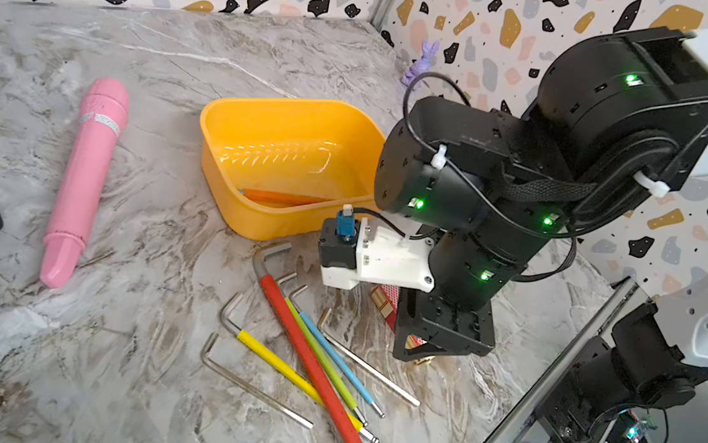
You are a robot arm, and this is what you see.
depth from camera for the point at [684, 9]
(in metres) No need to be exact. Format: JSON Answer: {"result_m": 0.62}
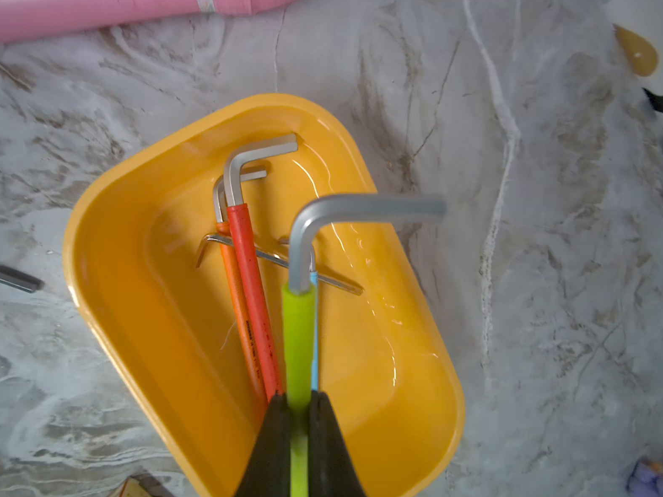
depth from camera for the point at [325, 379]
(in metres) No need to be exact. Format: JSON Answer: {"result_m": 0.24}
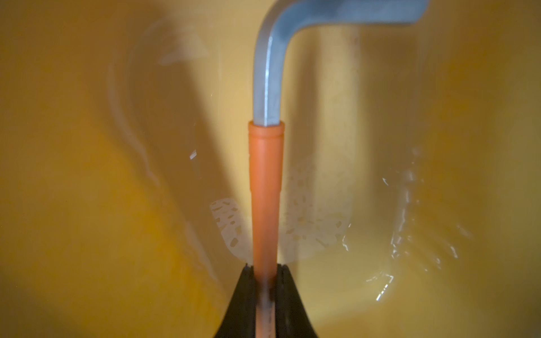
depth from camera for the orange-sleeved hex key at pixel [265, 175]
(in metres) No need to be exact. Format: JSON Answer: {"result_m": 0.06}
